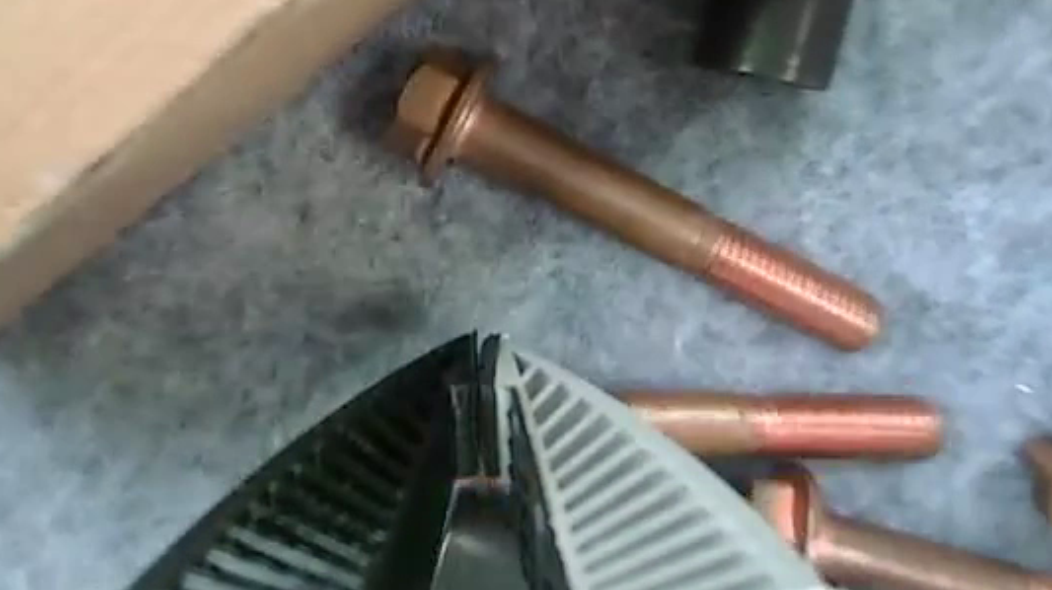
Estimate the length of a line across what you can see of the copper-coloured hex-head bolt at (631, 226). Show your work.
Physical span ≈ 6.9 cm
Opposite edges: (401, 92), (836, 346)
Span in pixels = √((836 - 401)² + (346 - 92)²) = 504 px
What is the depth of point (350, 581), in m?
0.084
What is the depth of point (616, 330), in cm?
12.8
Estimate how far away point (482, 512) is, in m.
0.122
